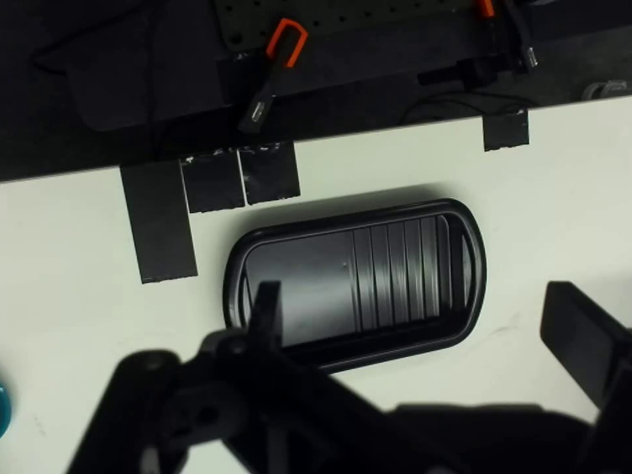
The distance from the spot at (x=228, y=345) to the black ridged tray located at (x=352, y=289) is 14.6 inches.
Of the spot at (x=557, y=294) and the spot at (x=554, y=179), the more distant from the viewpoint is the spot at (x=554, y=179).
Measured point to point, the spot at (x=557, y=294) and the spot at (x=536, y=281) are 16.6 inches apart.
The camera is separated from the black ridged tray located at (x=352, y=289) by 18.9 inches.
